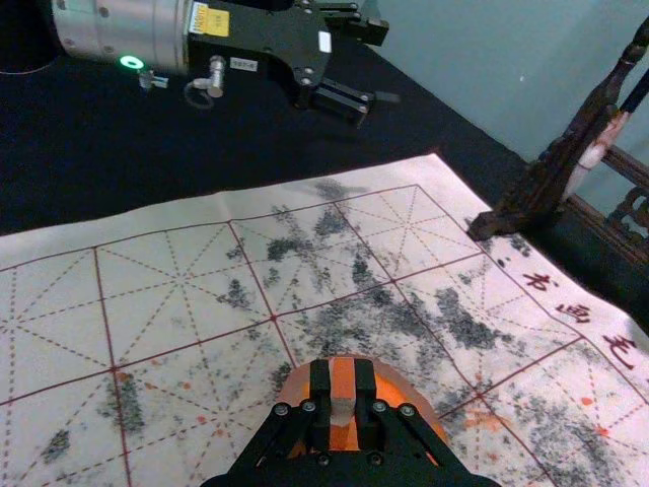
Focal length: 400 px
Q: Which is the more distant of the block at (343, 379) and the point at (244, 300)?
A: The point at (244, 300).
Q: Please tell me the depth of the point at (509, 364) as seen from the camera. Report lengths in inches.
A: 10.4 in.
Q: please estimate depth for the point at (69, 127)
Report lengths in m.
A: 0.379 m.
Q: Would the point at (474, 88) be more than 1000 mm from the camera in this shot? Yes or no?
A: No.
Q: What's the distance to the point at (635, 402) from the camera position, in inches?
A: 9.9 in.
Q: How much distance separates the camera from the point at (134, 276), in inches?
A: 10.7 in.
